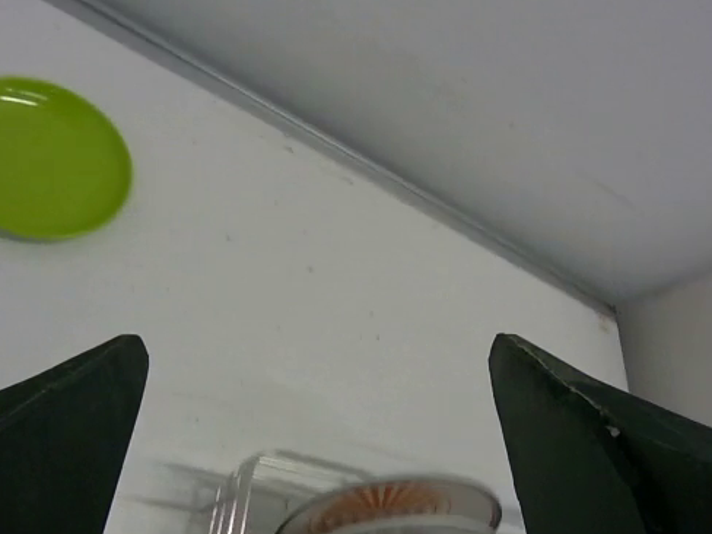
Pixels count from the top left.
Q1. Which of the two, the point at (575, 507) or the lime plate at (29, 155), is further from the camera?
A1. The lime plate at (29, 155).

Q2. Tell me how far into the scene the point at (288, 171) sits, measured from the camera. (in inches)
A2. 24.5 inches.

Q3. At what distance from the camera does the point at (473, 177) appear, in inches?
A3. 30.1 inches.

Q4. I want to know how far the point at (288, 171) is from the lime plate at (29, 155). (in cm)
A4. 25.7 centimeters.

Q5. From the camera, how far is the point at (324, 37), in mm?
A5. 605 millimeters.

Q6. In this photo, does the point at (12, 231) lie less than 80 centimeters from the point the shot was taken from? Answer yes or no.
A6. Yes.

